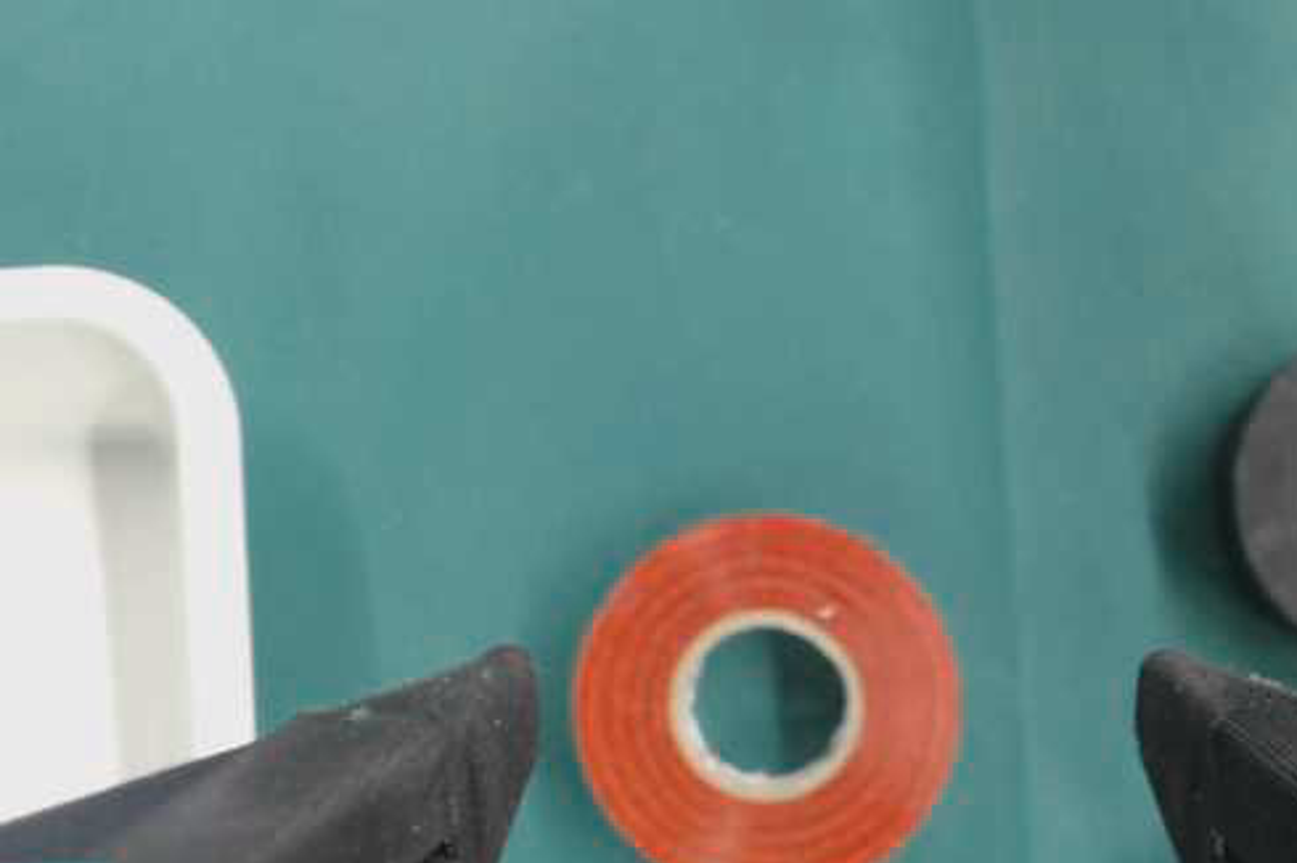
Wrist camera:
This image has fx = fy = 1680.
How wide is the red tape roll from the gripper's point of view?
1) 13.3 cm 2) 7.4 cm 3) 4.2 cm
2)

